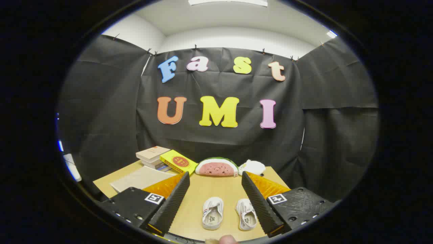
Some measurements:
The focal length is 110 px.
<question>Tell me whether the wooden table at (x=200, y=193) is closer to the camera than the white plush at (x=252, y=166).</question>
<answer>Yes.</answer>
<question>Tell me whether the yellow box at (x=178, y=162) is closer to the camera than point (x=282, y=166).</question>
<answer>Yes.</answer>
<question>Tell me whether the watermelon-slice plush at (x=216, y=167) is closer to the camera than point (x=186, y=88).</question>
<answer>Yes.</answer>
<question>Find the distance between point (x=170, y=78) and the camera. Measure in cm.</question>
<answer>About 100.6 cm.</answer>
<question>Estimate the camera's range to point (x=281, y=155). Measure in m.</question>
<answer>About 0.934 m.</answer>
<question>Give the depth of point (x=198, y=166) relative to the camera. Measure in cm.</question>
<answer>About 67.8 cm.</answer>
